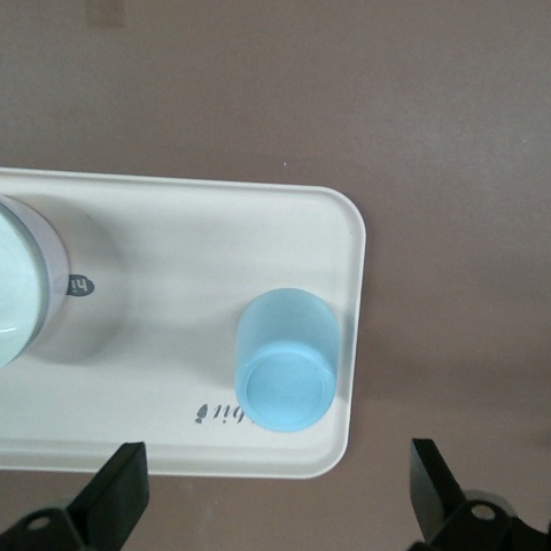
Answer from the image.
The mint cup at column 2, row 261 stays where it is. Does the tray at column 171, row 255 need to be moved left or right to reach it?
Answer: left
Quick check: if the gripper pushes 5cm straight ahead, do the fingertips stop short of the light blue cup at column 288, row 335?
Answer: Yes
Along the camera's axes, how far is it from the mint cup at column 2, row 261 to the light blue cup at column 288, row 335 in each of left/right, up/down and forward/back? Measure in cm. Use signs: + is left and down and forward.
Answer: (-18.6, 4.4, -3.2)
